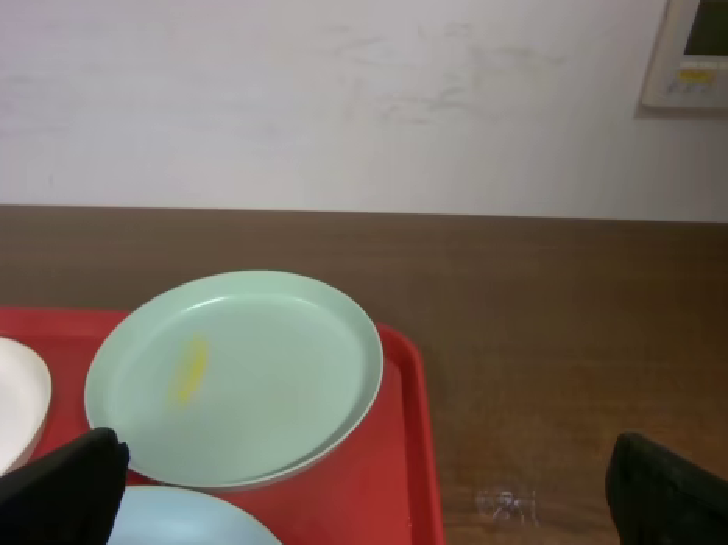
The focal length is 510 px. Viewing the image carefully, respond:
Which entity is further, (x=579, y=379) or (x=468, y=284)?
(x=468, y=284)

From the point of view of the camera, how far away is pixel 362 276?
489 millimetres

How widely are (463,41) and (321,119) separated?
0.567 ft

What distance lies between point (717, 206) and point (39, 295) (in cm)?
76.2

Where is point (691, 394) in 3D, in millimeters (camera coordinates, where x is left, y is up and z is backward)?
(-233, -87, -358)

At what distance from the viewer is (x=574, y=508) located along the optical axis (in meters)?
0.275

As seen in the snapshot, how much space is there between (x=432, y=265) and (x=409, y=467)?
0.256 m

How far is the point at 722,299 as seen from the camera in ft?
1.556

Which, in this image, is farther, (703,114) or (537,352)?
(703,114)

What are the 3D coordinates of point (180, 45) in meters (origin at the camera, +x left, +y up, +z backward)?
(0.193, 0.238, -0.527)

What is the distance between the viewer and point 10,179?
23.60 inches

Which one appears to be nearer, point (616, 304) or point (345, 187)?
point (616, 304)

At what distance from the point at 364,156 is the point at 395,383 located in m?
0.322

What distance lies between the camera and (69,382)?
1.126 ft

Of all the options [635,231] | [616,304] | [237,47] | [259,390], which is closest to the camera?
[259,390]

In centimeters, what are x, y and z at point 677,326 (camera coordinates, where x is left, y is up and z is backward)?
(-27.0, -4.6, -43.2)

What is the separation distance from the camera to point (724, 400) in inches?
13.94

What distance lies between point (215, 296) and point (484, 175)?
14.21 inches

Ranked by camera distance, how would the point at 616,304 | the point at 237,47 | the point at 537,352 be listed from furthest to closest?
the point at 237,47
the point at 616,304
the point at 537,352

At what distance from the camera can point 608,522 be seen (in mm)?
268

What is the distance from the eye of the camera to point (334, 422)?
31.3 centimetres

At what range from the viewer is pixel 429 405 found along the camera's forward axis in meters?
0.340

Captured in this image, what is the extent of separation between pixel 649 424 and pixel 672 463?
300 millimetres
